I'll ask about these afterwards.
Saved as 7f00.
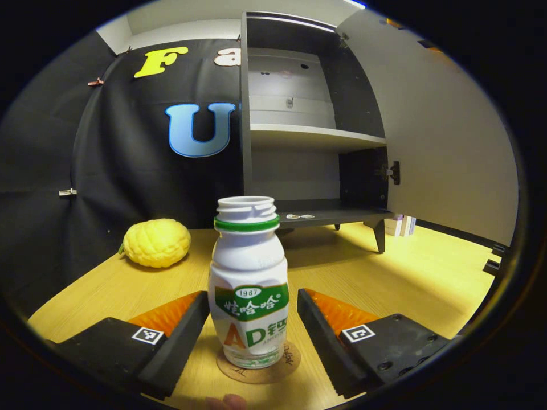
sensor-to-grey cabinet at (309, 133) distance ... 32.1 cm
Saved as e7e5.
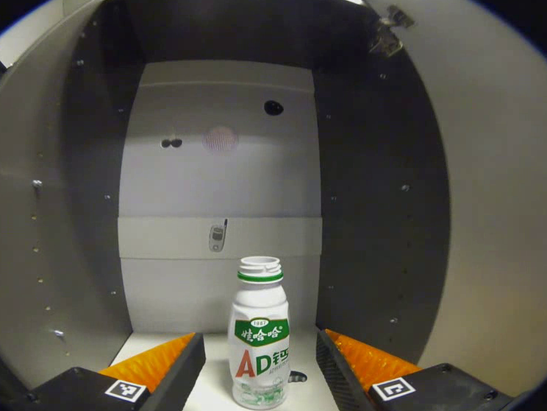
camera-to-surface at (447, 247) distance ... 14.8 cm
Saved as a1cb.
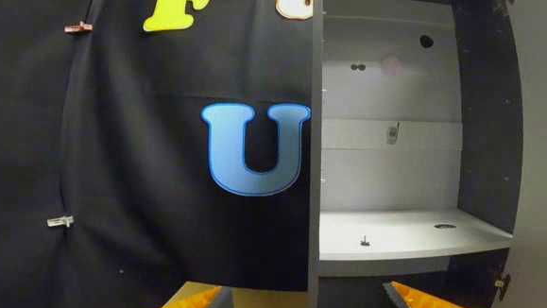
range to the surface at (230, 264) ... 85.3 cm
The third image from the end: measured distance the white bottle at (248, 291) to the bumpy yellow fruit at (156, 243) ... 32.6 cm
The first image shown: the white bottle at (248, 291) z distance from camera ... 9.1 cm
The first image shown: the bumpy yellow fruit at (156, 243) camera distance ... 31.8 cm
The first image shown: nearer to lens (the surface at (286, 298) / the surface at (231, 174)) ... the surface at (286, 298)
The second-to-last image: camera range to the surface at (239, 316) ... 16.7 cm
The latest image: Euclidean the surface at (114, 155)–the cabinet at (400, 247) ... 82.8 cm
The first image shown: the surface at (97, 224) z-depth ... 52.0 cm
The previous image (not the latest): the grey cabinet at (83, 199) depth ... 21.3 cm
